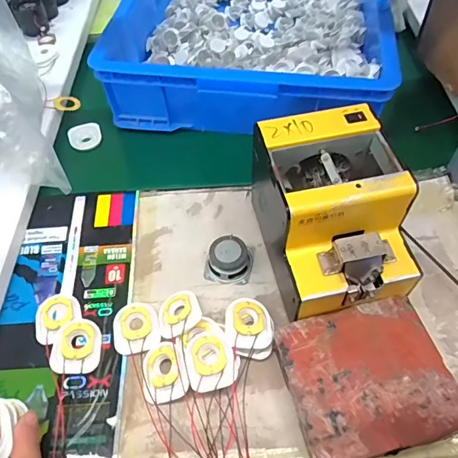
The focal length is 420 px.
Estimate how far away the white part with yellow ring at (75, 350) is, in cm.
44.7
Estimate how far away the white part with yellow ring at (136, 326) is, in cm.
46.6
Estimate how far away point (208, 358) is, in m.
0.420
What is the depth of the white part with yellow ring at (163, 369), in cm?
42.7
